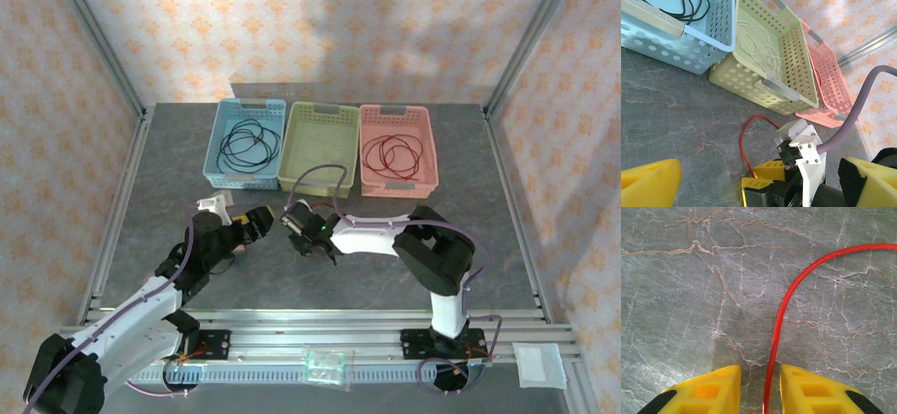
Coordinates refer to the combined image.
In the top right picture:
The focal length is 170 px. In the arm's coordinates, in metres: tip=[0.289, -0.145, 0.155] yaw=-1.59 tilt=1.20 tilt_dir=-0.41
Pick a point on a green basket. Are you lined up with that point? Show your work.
Green basket: pixel (750, 86)
Spot straight below the gripper: (667, 190)
Error right in the picture ~ 0.072 m
Error up in the picture ~ 0.156 m
Picture right, in the arm's axes = (cos(yaw), sin(yaw)) = (cos(-1.59), sin(-1.59)) = (-0.019, -1.000)
Picture up, in the arm's axes = (-sin(yaw), cos(yaw)) = (1.000, -0.019)
Move = error right * picture right + error up * picture up = 0.072 * (-0.019, -1.000) + 0.156 * (1.000, -0.019) = (0.155, -0.075) m
Goal = tip + move = (0.289, -0.145) + (0.155, -0.075) = (0.444, -0.220) m
Length of the move = sqrt(0.155**2 + (-0.075)**2) = 0.172 m
Lined up (within 0.02 m)? 0.172 >= 0.02, so no
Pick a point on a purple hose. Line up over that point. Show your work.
Purple hose: pixel (856, 112)
Spot straight below the gripper: (667, 190)
Error right in the picture ~ 0.079 m
Error up in the picture ~ 0.052 m
Picture right, in the arm's axes = (cos(yaw), sin(yaw)) = (cos(-1.59), sin(-1.59)) = (-0.019, -1.000)
Picture up, in the arm's axes = (-sin(yaw), cos(yaw)) = (1.000, -0.019)
Move = error right * picture right + error up * picture up = 0.079 * (-0.019, -1.000) + 0.052 * (1.000, -0.019) = (0.050, -0.080) m
Goal = tip + move = (0.289, -0.145) + (0.050, -0.080) = (0.339, -0.225) m
Length of the move = sqrt(0.050**2 + (-0.080)**2) = 0.094 m
Lined up already (within 0.02 m)? 0.094 >= 0.02, so no
